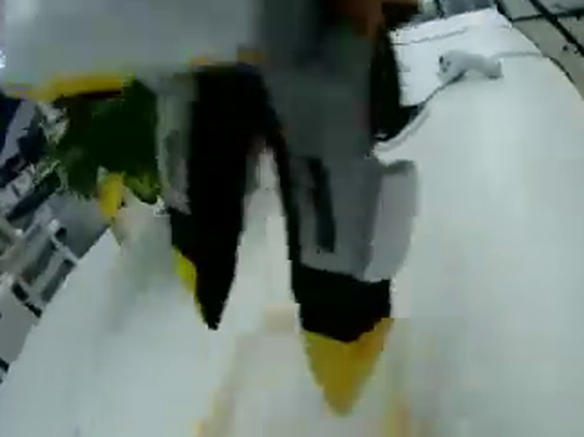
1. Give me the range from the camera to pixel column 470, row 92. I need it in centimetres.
Pixel column 470, row 92 lies at roughly 56.0 cm from the camera.
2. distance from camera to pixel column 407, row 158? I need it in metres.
The camera sees pixel column 407, row 158 at a depth of 0.466 m.
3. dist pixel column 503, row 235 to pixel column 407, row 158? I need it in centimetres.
The segment joining pixel column 503, row 235 and pixel column 407, row 158 has a length of 20.7 cm.
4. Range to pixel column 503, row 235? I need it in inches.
The camera sees pixel column 503, row 235 at a depth of 11.1 in.
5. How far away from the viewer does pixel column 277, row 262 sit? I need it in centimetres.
The distance between the lens and pixel column 277, row 262 is 41.7 cm.
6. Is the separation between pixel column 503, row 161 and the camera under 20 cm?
no
